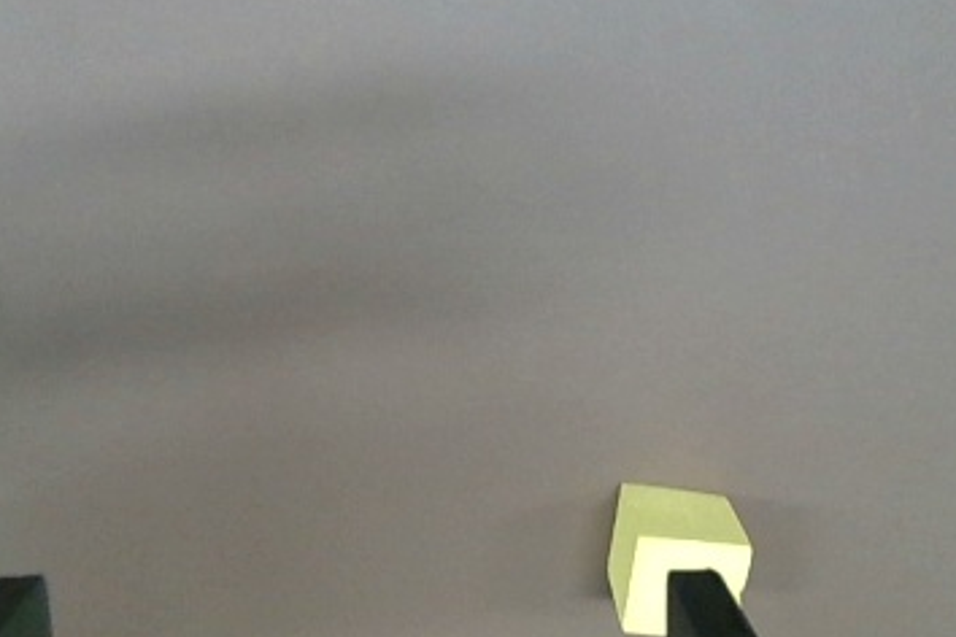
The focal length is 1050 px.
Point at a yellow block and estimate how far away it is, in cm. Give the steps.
Pixel: (668, 527)
Endpoints: (611, 555), (745, 573)
Size in pixels = √((745 − 611)² + (573 − 555)²) = 135 px
Physical size ≈ 7.3 cm
Depth = focal length × physical size / size in pixels = 1050 × 7.3 / 135 = 56.8 cm
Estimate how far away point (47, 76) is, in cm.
55.9
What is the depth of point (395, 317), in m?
0.588
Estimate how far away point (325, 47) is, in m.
0.551
